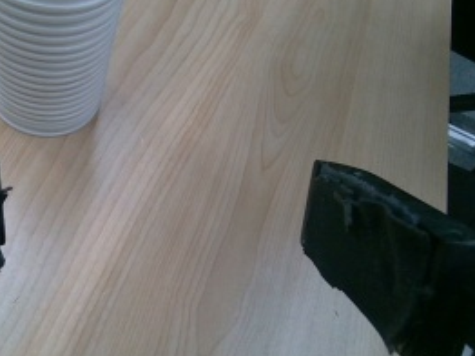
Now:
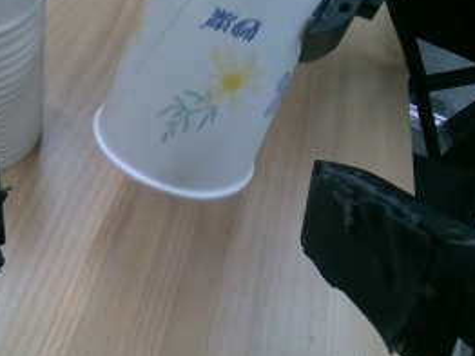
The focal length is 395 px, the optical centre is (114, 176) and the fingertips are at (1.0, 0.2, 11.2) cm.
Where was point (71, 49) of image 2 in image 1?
[129, 33]
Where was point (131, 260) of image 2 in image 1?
[175, 226]
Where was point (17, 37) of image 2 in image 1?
[96, 15]
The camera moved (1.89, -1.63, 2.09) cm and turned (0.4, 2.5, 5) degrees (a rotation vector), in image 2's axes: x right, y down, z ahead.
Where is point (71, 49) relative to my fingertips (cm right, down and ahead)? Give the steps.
Same point in image 1: (129, 33)
Lens distortion: small
Without the rotation = (129, 33) rotated by (-0.4, -2.5, -5) degrees = (99, 36)
Shift in x = 99 - 71 = 28 px
Pixels from centre = 99 - 114 = -15 px
Depth = (focal length * move right - pixels from centre * move ahead) / shift = (395 * 1.89 - (-15) * 2.09) / 28 = (746.55 - (-31.35)) / 28 = 777.9 / 28 = 27.8 cm
Right of the camera = (x - centre x) * depth / focal length = (71 - 114) * 27.8 / 395 = -3.0 cm
Down from the camera = (y - centre y) * depth / focal length = (49 - 176) * 27.8 / 395 = -8.9 cm
Offset = (right, down, depth) - fingertips = (-3.0, -8.9, 27.8) - (1.0, 0.2, 11.2) = (-4.0, -9.1, 16.6) cm
Between the fingers? no
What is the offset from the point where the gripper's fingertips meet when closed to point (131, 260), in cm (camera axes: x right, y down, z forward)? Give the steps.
Same point in image 1: (175, 226)
Lens distortion: small
Without the rotation = (175, 226) rotated by (-0.4, -2.5, -5) degrees = (162, 224)
Shift in y = 224 - 260 = -36 px
Pixels from centre = 224 - 176 = 48 px
Depth = (focal length * move down - pixels from centre * move ahead) / shift = (395 * (-1.63) - 48 * 2.09) / (-36) = (-643.85 - 100.32) / (-36) = -744.17 / (-36) = 20.7 cm
Right of the camera = (x - centre x) * depth / focal length = (131 - 114) * 20.7 / 395 = 0.9 cm
Down from the camera = (y - centre y) * depth / focal length = (260 - 176) * 20.7 / 395 = 4.4 cm
Offset = (right, down, depth) - fingertips = (0.9, 4.4, 20.7) - (1.0, 0.2, 11.2) = (-0.1, 4.2, 9.5) cm
Between the fingers? no
